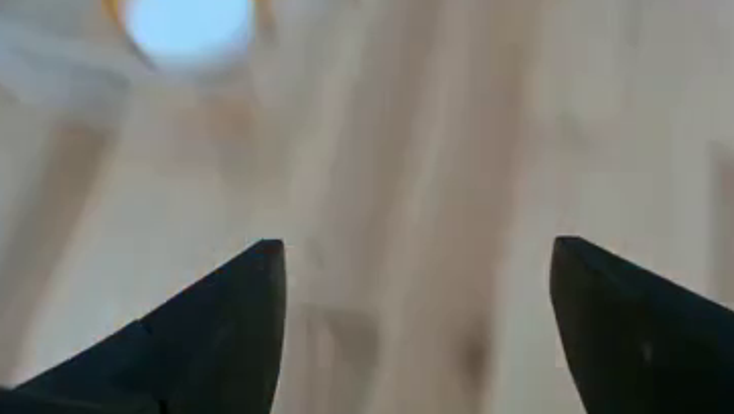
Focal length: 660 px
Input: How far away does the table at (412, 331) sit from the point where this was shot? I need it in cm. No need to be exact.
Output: 27
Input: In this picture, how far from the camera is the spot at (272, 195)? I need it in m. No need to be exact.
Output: 0.29
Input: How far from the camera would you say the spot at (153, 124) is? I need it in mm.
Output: 294
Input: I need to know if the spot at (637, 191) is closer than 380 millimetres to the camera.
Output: yes
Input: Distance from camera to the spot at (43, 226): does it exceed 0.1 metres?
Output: yes
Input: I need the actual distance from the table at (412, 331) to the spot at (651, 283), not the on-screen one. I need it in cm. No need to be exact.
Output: 19
